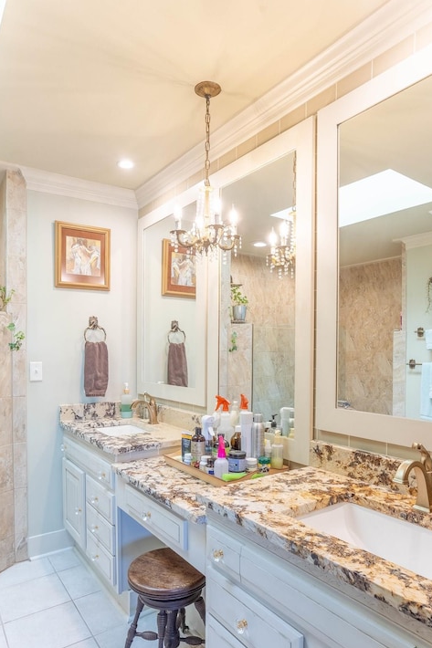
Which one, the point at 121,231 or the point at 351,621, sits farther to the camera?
the point at 121,231

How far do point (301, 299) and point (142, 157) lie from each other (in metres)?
1.50

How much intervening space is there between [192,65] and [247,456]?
65.7 inches

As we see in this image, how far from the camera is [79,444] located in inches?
99.5

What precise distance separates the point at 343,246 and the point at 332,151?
39 centimetres

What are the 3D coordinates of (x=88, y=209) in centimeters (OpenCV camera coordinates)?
(-95, -83, 305)

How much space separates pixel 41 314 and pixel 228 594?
2.25 meters

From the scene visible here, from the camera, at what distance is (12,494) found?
101 inches

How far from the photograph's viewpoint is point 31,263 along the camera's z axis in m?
2.79

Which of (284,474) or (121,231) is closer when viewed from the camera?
(284,474)

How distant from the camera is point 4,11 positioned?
153cm

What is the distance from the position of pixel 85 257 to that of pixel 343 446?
226cm

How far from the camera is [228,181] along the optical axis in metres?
2.27

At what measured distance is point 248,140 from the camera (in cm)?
216

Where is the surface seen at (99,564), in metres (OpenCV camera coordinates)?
(-0.66, 1.36, 2.12)

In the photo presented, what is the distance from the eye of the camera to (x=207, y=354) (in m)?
2.37

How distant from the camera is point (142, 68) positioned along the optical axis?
1.81 meters

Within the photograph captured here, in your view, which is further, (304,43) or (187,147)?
(187,147)

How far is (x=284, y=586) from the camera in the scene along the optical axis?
0.99m

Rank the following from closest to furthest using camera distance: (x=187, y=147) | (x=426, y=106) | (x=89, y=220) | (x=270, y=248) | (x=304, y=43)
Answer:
(x=426, y=106)
(x=304, y=43)
(x=270, y=248)
(x=187, y=147)
(x=89, y=220)

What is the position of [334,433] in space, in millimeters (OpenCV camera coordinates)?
(485, 454, 1606)

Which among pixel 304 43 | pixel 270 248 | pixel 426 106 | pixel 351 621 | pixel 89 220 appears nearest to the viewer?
pixel 351 621

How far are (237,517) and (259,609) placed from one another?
10.0 inches
